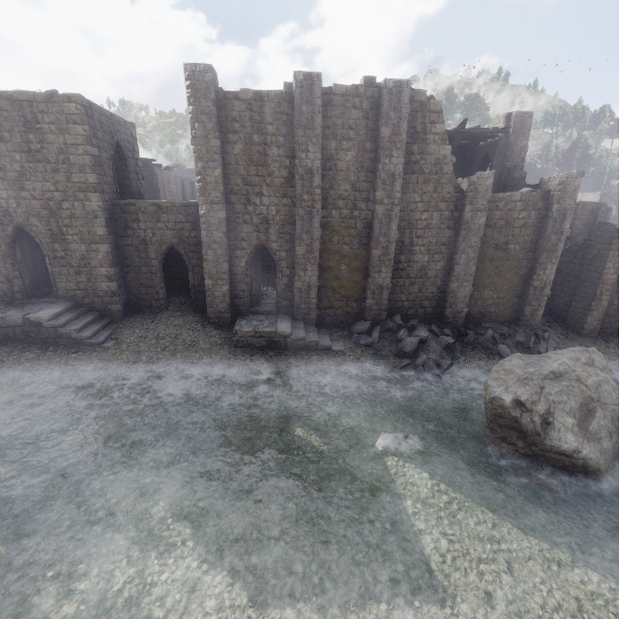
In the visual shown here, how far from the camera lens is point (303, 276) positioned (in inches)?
688

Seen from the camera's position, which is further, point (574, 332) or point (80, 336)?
point (574, 332)

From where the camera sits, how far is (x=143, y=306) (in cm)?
1855

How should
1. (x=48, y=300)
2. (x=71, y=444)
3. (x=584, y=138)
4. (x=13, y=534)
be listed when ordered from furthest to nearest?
(x=584, y=138)
(x=48, y=300)
(x=71, y=444)
(x=13, y=534)

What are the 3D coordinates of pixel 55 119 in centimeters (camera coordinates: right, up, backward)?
(-1163, 871, -1418)

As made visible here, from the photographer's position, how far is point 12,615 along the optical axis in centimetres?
650

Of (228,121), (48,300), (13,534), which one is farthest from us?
(48,300)

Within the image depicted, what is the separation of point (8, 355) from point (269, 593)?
15.4m

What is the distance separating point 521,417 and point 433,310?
9527 millimetres

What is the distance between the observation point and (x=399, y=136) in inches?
610

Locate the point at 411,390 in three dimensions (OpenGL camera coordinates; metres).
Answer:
(4.98, -3.94, -15.10)

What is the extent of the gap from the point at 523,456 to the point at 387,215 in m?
12.3

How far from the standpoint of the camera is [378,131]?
15680 millimetres

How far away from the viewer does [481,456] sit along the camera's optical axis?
11656 mm

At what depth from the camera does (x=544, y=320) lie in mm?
22281

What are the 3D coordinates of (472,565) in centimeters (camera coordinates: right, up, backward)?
(425, -667, -807)

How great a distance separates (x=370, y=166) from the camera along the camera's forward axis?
53.2 ft

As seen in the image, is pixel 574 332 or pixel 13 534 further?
pixel 574 332

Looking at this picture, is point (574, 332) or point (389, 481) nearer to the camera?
point (389, 481)

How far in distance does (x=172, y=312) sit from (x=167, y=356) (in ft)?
13.6

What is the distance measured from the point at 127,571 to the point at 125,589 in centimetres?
40

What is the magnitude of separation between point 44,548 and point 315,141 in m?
17.5

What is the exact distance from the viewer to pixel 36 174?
14.8 meters
